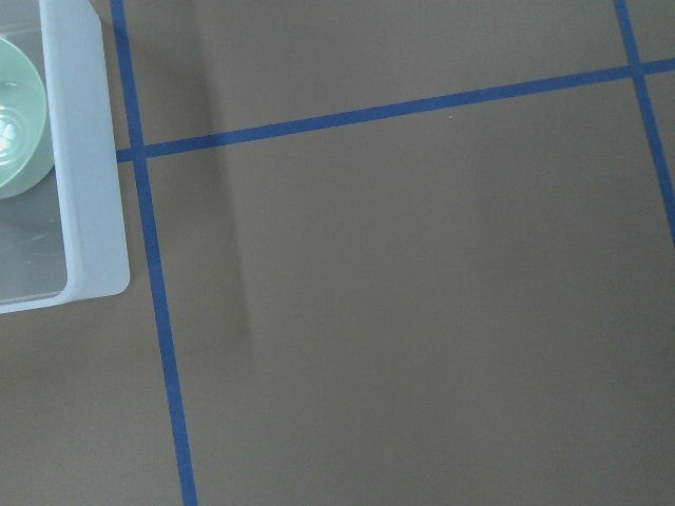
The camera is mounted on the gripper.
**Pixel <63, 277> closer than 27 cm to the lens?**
no

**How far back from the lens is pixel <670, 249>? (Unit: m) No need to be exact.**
approximately 0.38 m

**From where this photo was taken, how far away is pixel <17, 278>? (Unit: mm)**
approximately 367 mm

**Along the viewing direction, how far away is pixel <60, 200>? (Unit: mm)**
approximately 271 mm

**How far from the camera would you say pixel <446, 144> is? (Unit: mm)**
approximately 386 mm

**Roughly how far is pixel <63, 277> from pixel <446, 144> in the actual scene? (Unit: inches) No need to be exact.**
approximately 12 in

